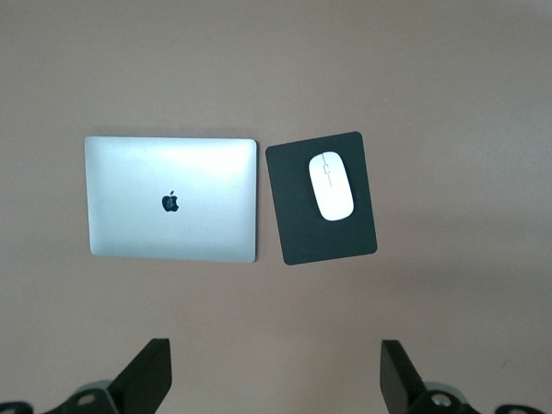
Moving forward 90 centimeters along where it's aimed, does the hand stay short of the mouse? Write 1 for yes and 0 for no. 0
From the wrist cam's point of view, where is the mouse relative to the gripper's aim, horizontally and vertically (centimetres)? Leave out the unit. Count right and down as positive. 6.0, -10.3
